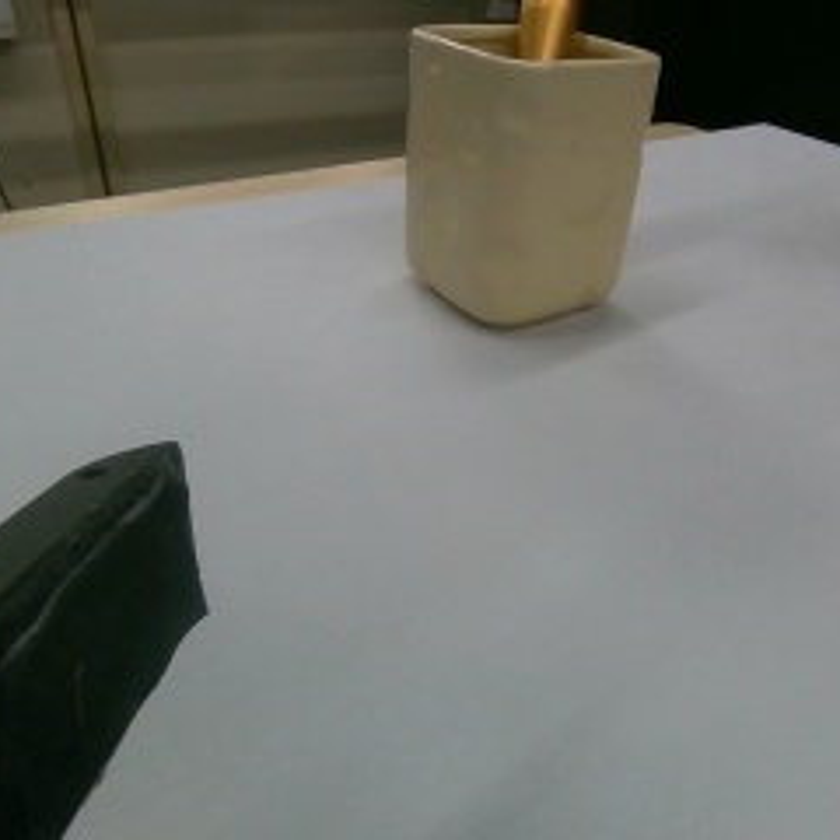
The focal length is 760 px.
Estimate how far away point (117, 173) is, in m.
1.409
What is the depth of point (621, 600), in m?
0.208
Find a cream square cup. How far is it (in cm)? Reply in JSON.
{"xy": [526, 131], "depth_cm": 27.6}
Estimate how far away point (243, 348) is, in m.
0.303
